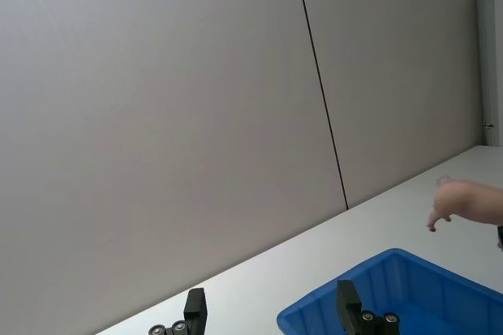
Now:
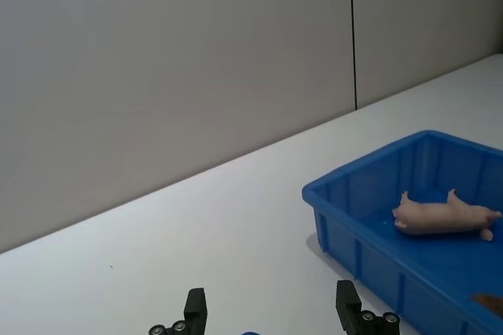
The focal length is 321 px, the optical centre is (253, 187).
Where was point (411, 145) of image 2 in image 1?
[379, 264]
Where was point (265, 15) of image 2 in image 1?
[252, 143]
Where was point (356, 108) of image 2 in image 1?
[347, 207]
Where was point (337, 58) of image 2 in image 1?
[322, 168]
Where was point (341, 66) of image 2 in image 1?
[327, 174]
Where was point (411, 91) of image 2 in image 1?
[398, 188]
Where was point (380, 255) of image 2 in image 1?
out of view
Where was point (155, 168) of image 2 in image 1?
[160, 281]
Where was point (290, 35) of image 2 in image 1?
[276, 155]
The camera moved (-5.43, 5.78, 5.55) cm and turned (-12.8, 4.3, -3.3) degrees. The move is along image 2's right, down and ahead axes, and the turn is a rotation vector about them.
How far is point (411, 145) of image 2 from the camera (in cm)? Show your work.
In image 1: (379, 264)
Lens distortion: small
With the camera's turn undone = (379, 264) rotated by (12.8, -4.3, 3.3) degrees = (346, 196)
Parallax in x = 346 − 411 = -65 px
Pixels from centre = 346 − 253 = 93 px
Depth = (focal length × move right − pixels from centre × move ahead) / parallax = (321 × (-5.43) − 93 × 5.55) / (-65) = (-1743.03 − 516.15) / (-65) = -2259.18 / (-65) = 34.8 cm
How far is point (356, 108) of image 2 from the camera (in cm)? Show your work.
In image 1: (347, 207)
Lens distortion: small
With the camera's turn undone = (347, 207) rotated by (12.8, -4.3, 3.3) degrees = (323, 140)
Parallax in x = 323 − 356 = -33 px
Pixels from centre = 323 − 253 = 70 px
Depth = (focal length × move right − pixels from centre × move ahead) / parallax = (321 × (-5.43) − 70 × 5.55) / (-33) = (-1743.03 − 388.5) / (-33) = -2131.53 / (-33) = 64.6 cm
